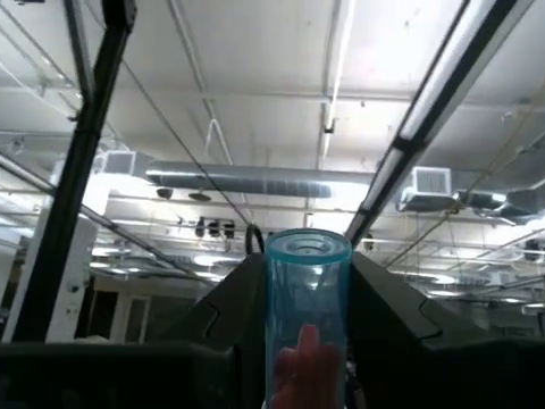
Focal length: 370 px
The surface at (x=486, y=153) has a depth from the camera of 3.3 m.
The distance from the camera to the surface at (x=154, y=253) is 4.7 m.
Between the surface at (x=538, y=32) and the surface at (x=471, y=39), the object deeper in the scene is the surface at (x=538, y=32).
